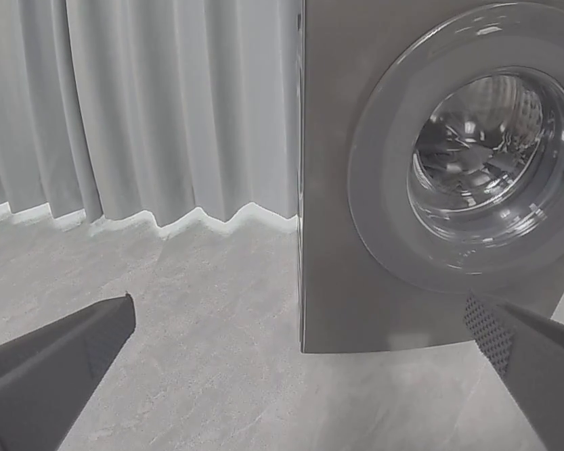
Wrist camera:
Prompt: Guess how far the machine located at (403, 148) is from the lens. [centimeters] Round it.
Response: 48

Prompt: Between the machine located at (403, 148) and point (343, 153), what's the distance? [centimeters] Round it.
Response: 9

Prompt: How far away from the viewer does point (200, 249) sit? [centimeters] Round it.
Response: 108

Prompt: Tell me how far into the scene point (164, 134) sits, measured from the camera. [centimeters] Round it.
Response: 101

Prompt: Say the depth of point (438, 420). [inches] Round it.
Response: 25

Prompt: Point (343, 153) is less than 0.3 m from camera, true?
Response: no

